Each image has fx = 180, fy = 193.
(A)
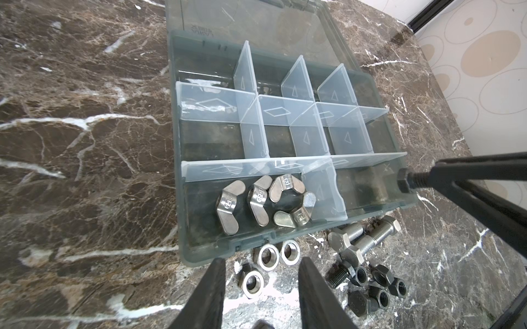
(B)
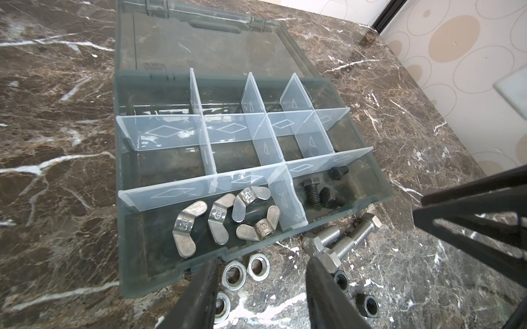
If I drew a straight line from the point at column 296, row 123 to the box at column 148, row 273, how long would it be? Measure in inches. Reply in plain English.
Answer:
Estimated: 9.0 inches.
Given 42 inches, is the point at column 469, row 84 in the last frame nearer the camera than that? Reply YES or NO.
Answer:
YES.
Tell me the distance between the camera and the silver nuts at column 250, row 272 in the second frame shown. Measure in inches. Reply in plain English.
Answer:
I'd estimate 7.2 inches.
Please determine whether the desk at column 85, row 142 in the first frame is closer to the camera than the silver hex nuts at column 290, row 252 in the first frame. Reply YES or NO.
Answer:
YES.
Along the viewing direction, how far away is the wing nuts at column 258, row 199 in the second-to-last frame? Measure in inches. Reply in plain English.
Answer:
7.6 inches, roughly.
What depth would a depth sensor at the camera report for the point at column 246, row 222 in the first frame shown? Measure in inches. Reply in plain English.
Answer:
Looks like 7.8 inches.
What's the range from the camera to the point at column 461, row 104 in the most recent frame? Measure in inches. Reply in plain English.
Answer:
Maybe 20.4 inches.
